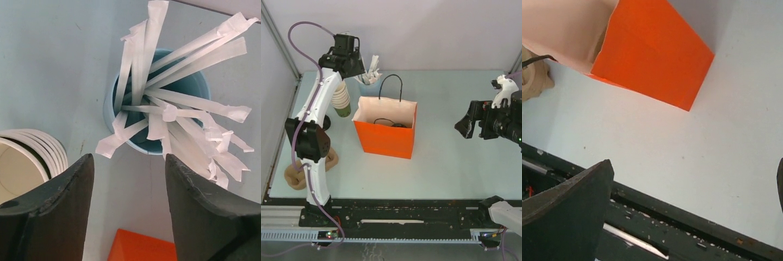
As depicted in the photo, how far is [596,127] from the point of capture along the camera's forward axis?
0.620 m

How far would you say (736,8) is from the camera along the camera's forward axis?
19.87 inches

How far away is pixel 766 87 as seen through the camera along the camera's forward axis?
1.529ft

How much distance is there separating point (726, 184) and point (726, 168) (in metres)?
0.026

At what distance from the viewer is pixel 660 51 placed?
1.218ft

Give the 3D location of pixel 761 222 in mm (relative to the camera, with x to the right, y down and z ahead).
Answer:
(177, 150, 449)

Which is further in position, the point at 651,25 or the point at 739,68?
the point at 739,68

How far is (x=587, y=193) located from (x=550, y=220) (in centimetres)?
2.9

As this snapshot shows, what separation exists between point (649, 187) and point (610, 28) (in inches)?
13.13

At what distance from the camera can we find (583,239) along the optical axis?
114mm

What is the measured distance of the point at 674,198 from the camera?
1.725ft

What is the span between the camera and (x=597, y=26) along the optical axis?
562 mm

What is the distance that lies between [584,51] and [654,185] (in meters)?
0.280

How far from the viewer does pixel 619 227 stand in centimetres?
57.1

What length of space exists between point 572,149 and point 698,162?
28.3 centimetres

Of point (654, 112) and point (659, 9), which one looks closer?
point (659, 9)

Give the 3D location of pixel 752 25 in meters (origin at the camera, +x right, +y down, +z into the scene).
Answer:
(0.174, -0.184, 0.488)

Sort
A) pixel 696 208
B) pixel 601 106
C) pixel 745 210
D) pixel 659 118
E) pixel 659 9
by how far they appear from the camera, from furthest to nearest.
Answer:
pixel 601 106, pixel 659 118, pixel 696 208, pixel 745 210, pixel 659 9

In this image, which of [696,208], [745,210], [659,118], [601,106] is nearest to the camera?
[745,210]

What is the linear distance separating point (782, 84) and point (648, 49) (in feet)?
0.792

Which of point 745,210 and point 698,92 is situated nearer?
point 745,210

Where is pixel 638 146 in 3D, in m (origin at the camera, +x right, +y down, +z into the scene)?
(-0.025, 0.031, 0.569)

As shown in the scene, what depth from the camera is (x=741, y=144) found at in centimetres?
47.7
